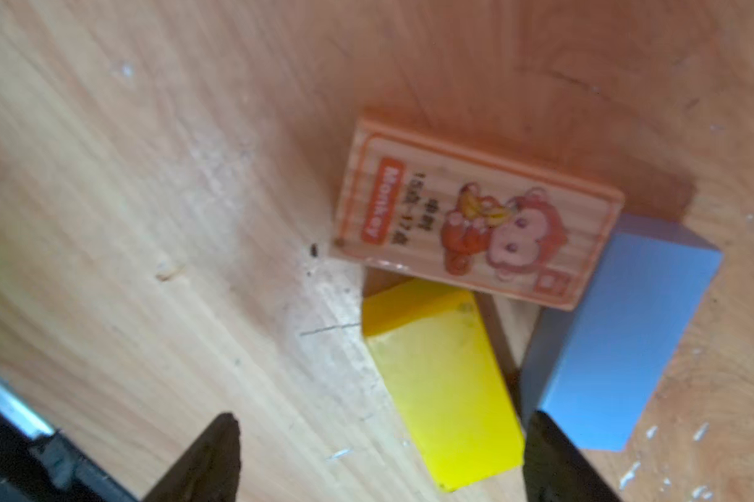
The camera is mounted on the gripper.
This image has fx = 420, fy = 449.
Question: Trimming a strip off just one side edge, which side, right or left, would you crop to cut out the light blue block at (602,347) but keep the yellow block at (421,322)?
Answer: right

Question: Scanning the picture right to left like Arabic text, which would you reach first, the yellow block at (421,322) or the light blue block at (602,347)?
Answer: the light blue block

